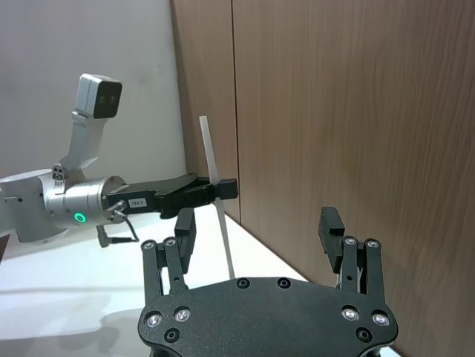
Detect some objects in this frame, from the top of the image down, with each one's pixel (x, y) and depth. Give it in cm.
brown wooden cabinet: [202, 29], 67.2 cm
brown wooden cabinet: [365, 109], 35.2 cm

